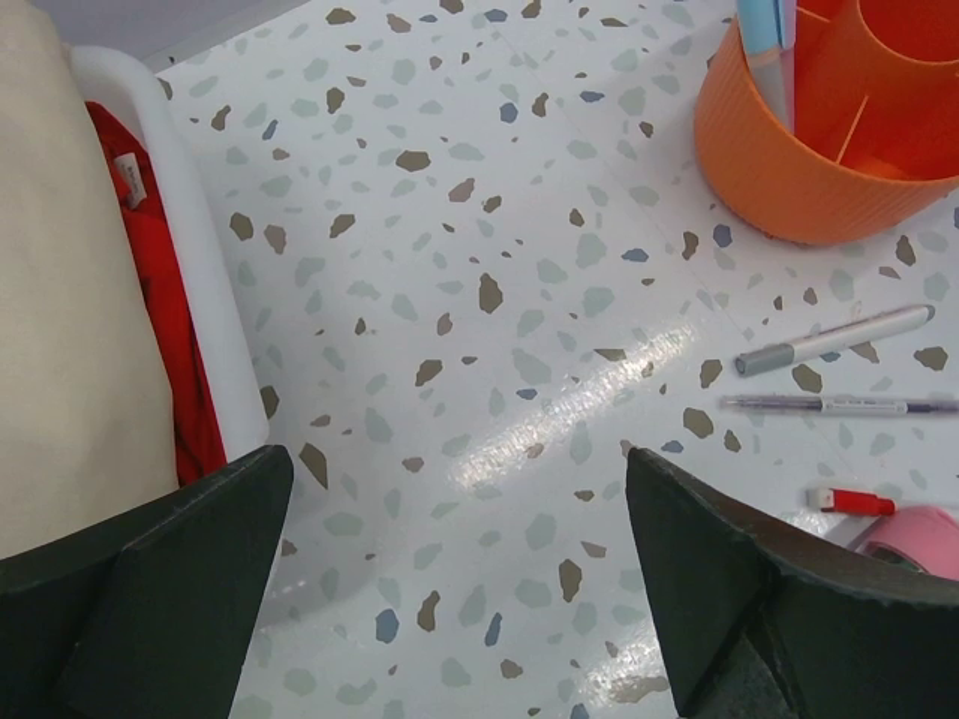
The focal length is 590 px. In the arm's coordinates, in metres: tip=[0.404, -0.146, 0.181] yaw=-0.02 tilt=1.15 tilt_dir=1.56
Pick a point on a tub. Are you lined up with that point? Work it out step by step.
Tub: pixel (839, 135)
Going straight down, the gripper lands at: (474, 508)
Error right in the picture ≈ 0.202 m
Error up in the picture ≈ 0.197 m
Picture right, in the arm's axes = (cos(yaw), sin(yaw)) = (cos(-0.02), sin(-0.02)) = (1.000, -0.020)
Picture up, in the arm's axes = (-sin(yaw), cos(yaw)) = (0.020, 1.000)
Move = error right × picture right + error up × picture up = 0.202 × (1.000, -0.020) + 0.197 × (0.020, 1.000) = (0.206, 0.193) m
Goal = tip + move = (0.404, -0.146) + (0.206, 0.193) = (0.610, 0.047) m
Distance to move = √(0.206² + 0.193²) = 0.282 m
Lined up (within 0.02 m)? 0.282 ≥ 0.02, so no
